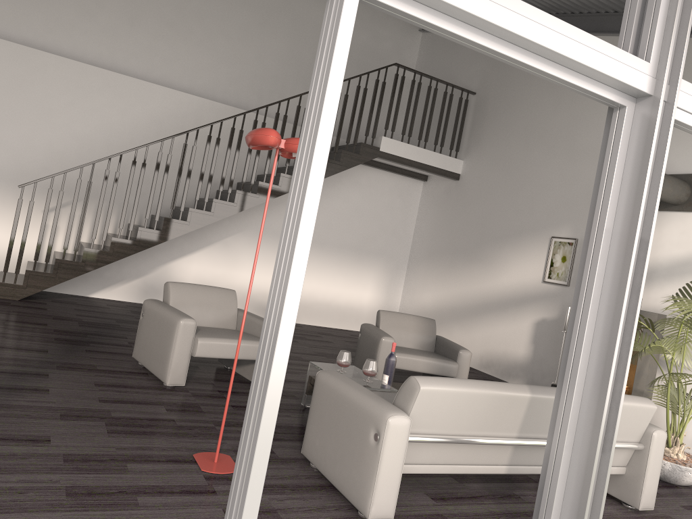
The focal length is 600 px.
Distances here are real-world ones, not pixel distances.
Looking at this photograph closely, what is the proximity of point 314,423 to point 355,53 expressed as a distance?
332 inches

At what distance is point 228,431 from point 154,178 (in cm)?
437

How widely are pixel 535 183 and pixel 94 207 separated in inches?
230

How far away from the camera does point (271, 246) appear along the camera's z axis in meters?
9.11

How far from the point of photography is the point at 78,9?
28.3 ft

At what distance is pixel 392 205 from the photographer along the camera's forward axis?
10026mm

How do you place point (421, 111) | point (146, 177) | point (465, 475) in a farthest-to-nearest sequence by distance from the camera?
point (421, 111) > point (146, 177) > point (465, 475)

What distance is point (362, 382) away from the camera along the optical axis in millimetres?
4268

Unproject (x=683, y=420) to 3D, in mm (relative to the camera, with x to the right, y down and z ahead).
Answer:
(2594, 1417, 4602)

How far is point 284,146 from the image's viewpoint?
10.5 ft

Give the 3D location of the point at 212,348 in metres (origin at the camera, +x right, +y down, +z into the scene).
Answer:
(-1.00, 0.84, 4.49)

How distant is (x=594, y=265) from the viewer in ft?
9.22

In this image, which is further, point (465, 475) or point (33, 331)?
point (33, 331)

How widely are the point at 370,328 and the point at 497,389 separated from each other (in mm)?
3021

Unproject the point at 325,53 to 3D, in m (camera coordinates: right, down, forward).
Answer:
(-0.07, -0.64, 2.11)

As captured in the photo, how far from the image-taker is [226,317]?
5.27 meters

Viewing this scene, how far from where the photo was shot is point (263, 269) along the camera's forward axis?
9073 mm

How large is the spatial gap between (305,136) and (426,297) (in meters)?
7.71

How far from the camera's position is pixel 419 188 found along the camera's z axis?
33.6ft

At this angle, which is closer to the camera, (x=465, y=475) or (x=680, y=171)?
(x=465, y=475)

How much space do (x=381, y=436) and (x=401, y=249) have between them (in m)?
7.42

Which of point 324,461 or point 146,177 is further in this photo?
point 146,177

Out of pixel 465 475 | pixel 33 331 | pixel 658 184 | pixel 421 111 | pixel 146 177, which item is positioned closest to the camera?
pixel 658 184
